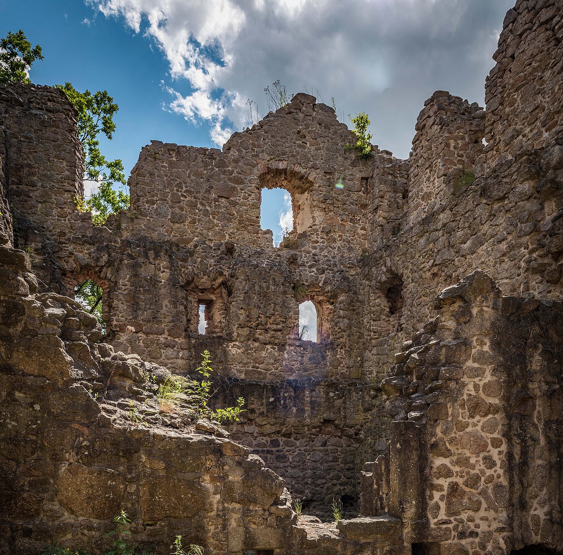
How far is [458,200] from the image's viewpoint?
8.24 metres

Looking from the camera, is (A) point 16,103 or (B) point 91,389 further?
(A) point 16,103

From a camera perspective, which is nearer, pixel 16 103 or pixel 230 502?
pixel 230 502

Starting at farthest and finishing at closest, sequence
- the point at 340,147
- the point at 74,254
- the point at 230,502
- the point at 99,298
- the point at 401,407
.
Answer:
1. the point at 99,298
2. the point at 340,147
3. the point at 74,254
4. the point at 401,407
5. the point at 230,502

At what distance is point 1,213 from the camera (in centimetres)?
787

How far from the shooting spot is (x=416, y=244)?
9.57 meters

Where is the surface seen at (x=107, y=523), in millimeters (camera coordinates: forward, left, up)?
(4523, 1655, -2339)

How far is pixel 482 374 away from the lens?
210 inches

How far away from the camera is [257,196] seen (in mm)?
12180

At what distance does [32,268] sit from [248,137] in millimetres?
6118

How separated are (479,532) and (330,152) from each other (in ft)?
32.5

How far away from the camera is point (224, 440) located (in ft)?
16.1

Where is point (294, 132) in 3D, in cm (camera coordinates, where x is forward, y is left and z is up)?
(1272, -35, 388)

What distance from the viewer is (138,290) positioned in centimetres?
1040

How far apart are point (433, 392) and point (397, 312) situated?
5.72 metres

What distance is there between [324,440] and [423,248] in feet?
15.6

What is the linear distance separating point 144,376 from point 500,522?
426cm

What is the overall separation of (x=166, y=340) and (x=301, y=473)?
4069 mm

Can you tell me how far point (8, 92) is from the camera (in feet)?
34.9

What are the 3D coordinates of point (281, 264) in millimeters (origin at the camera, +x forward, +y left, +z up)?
(11711, -5, 319)

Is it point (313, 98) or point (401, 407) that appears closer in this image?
point (401, 407)

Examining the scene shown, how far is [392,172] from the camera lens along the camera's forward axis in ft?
40.6

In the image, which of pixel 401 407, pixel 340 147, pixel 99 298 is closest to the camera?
pixel 401 407
